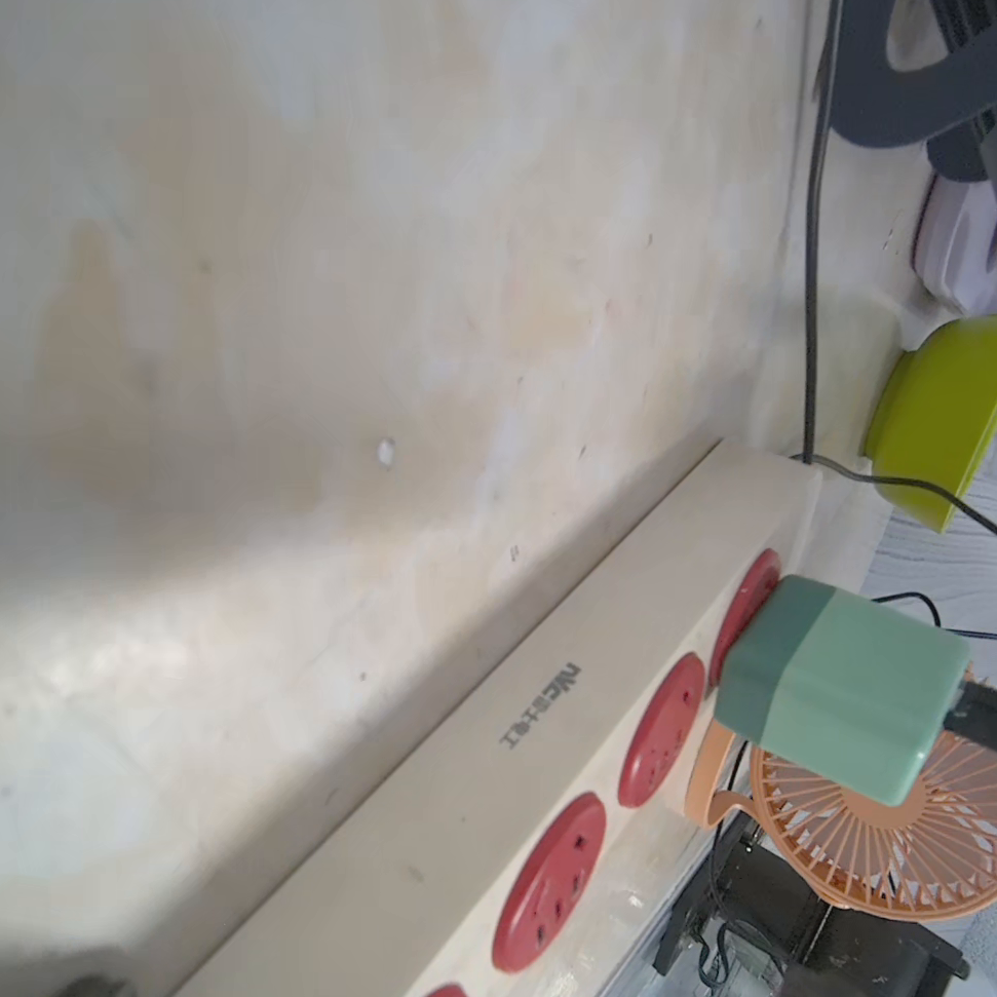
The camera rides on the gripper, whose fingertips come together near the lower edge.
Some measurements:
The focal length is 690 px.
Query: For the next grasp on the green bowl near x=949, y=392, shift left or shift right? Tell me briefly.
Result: Looks like right.
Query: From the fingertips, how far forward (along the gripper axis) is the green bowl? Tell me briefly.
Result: 28.4 centimeters from the fingertips.
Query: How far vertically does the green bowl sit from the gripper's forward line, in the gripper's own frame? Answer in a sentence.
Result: Moving 1.9 centimeters up aligns it.
